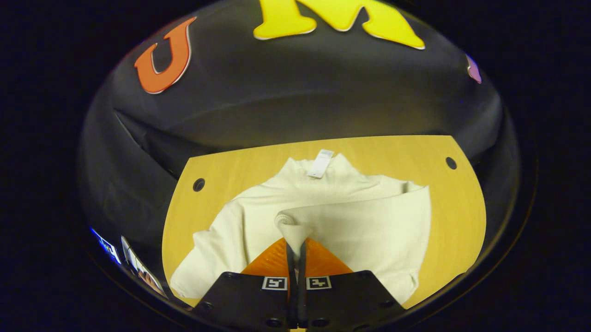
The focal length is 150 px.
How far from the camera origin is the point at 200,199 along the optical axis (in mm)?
391

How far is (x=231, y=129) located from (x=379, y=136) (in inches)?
19.18

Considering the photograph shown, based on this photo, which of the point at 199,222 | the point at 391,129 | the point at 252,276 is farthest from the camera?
the point at 391,129

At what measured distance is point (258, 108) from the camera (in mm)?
355

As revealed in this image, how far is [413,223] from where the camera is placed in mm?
217

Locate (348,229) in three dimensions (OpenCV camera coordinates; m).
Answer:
(0.094, 0.122, 0.234)

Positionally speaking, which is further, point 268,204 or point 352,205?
point 268,204

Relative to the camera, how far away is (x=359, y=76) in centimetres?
25.5

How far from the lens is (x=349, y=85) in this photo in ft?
0.927

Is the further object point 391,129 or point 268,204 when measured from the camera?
point 391,129

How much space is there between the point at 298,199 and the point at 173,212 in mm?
457

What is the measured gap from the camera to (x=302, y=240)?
0.133 metres

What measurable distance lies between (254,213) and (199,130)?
372 millimetres

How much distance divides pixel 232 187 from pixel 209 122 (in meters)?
0.247

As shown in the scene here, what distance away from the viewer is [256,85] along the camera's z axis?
11.44 inches

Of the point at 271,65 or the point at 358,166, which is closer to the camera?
the point at 271,65

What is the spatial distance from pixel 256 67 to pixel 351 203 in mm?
389

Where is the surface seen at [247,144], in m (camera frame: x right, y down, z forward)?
(-0.169, -0.101, 0.485)

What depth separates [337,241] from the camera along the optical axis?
0.224 metres

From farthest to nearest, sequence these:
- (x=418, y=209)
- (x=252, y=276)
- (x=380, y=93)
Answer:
(x=380, y=93), (x=418, y=209), (x=252, y=276)

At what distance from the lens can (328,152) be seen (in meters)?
0.416

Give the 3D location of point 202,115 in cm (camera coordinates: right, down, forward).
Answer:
(-29.2, -19.0, 36.3)

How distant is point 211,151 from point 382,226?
24.50 inches
